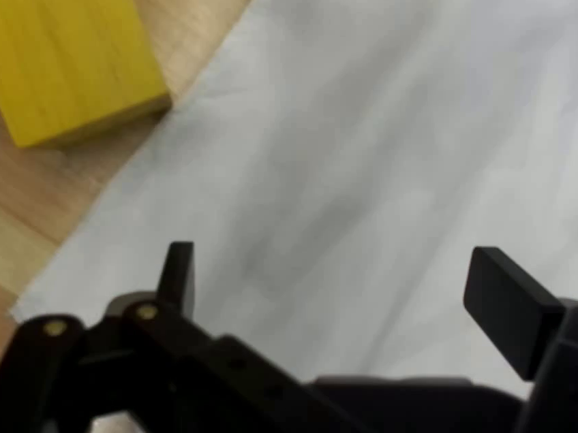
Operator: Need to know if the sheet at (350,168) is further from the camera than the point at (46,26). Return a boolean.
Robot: true
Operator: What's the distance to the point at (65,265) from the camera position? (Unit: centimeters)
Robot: 20
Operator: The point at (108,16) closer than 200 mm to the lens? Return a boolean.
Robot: true
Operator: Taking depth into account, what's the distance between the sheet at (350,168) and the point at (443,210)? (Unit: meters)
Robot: 0.05
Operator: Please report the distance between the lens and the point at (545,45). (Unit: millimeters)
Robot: 222
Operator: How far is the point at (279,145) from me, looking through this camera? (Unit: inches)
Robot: 8
